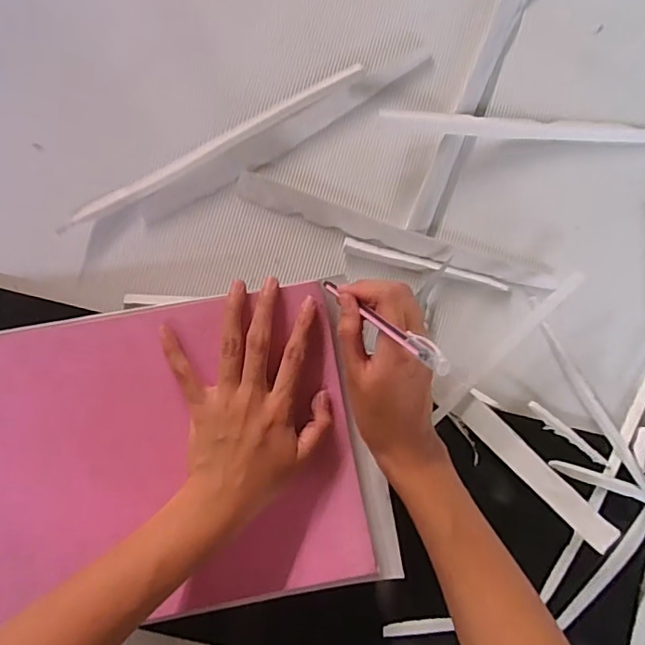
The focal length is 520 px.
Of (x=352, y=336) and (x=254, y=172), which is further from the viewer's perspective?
(x=254, y=172)

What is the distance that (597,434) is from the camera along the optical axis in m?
0.428

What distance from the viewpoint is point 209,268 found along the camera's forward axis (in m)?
0.431

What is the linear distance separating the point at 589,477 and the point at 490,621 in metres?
0.171

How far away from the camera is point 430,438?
356mm

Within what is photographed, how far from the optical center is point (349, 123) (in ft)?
1.423

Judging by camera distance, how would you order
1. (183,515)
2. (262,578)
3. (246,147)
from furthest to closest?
(246,147) → (262,578) → (183,515)

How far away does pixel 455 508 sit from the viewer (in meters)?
0.330

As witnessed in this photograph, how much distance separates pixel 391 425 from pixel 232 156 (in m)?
0.243

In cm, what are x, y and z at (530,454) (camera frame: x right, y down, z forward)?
(15.4, 10.0, 40.1)

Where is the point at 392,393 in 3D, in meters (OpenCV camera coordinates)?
(0.043, 0.045, 0.335)

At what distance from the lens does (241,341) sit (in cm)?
36.5

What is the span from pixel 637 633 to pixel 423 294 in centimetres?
30.8

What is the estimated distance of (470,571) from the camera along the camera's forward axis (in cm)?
31.8

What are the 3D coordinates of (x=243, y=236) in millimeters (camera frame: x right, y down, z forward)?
(-67, -70, 430)

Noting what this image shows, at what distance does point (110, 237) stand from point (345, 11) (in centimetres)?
26.9

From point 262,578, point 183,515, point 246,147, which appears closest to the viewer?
point 183,515

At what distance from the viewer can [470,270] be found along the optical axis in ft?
1.427

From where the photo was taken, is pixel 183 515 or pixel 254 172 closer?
pixel 183 515

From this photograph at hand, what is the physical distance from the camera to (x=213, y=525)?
0.326 m

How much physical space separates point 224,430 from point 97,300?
0.160m

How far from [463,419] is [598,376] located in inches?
4.82
